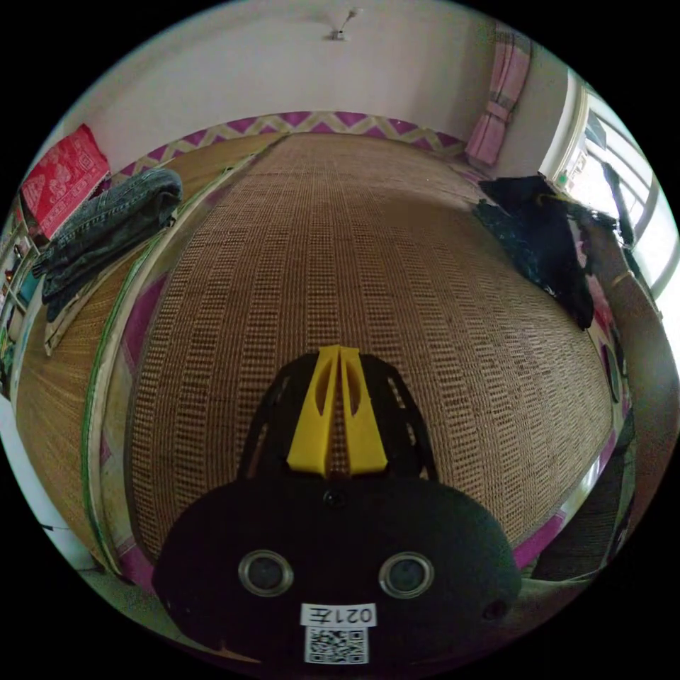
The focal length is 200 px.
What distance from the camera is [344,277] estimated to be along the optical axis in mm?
221

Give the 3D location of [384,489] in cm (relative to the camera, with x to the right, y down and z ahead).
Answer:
(1.2, 4.1, 4.8)

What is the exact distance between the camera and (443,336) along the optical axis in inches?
7.90

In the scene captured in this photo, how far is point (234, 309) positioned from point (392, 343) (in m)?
0.163

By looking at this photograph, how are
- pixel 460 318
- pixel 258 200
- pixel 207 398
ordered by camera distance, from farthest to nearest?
pixel 258 200, pixel 460 318, pixel 207 398

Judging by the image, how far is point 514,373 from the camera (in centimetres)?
19.0

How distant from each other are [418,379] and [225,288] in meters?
0.224

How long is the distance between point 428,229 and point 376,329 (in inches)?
9.91

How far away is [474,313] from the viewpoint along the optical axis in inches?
8.78

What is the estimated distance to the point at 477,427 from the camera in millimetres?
159

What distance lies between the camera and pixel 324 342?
180 millimetres

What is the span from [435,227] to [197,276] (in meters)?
0.401

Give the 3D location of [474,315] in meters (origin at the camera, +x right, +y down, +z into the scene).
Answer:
(0.168, -0.040, 0.222)

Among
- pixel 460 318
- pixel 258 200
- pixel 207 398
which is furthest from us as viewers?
pixel 258 200

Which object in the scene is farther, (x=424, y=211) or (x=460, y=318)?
(x=424, y=211)

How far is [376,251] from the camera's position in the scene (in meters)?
0.251

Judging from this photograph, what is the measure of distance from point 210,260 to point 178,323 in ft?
0.335

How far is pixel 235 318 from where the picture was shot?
182 millimetres

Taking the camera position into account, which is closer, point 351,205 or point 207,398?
point 207,398

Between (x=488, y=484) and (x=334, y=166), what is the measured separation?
0.758 m

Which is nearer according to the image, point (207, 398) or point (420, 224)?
point (207, 398)

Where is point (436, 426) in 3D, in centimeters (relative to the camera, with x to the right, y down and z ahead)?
(8.2, 6.9, 15.6)

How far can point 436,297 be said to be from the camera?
224 mm
